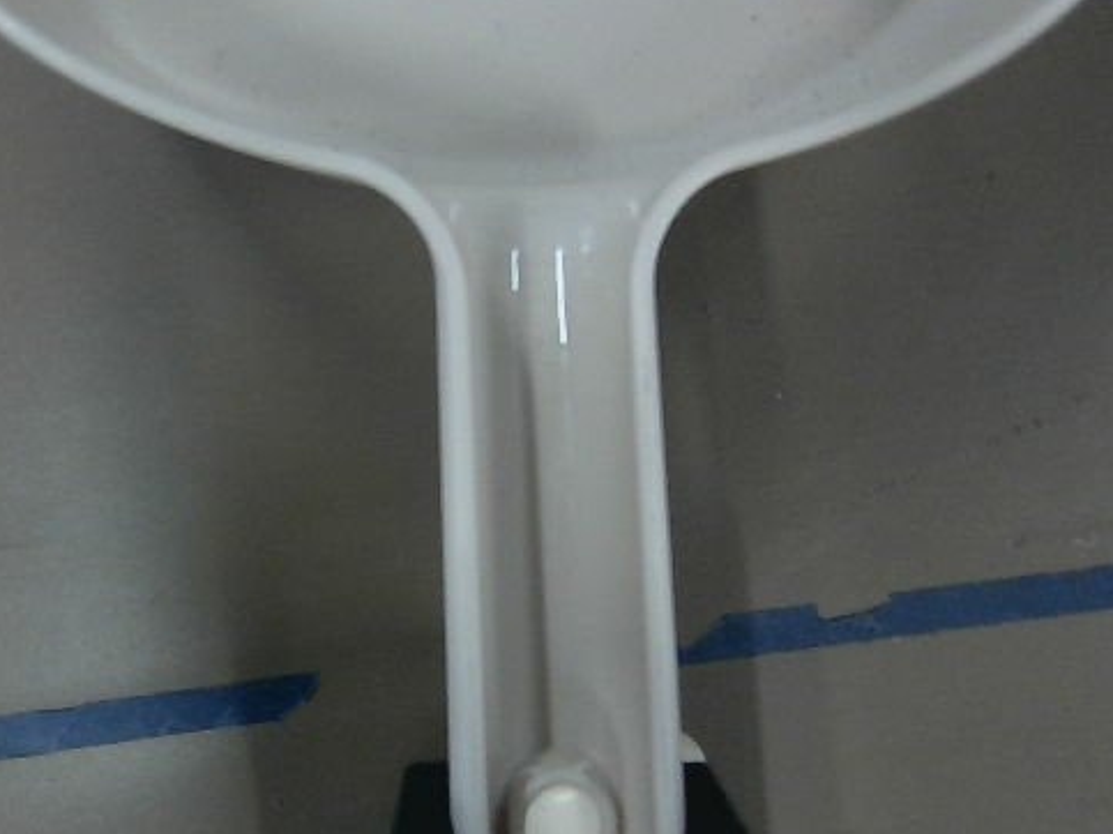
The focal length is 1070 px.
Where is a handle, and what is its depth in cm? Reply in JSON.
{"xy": [563, 643], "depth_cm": 16.2}
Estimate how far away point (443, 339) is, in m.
0.159
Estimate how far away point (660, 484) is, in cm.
16.0
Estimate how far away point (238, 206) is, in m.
0.223
